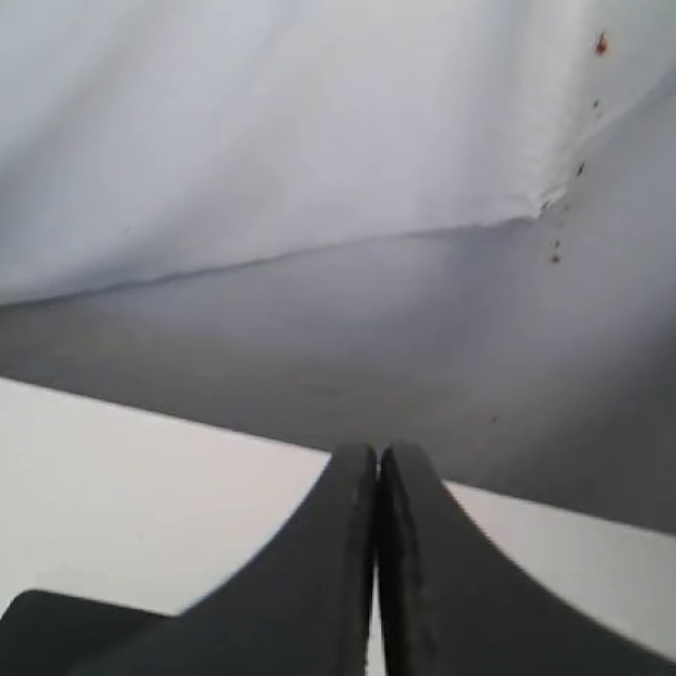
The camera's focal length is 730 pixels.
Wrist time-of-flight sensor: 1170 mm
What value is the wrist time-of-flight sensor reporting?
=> 1170 mm
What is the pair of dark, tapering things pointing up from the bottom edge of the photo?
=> They are the gripper's two fingers.
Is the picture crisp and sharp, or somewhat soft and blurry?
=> Somewhat soft and blurry
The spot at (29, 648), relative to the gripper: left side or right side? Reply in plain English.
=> For the spot at (29, 648), it's left.
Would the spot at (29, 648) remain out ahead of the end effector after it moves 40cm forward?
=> No.
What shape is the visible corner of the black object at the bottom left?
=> Rounded
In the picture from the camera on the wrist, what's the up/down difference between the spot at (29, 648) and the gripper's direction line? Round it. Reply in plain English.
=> Roughly 26cm down.
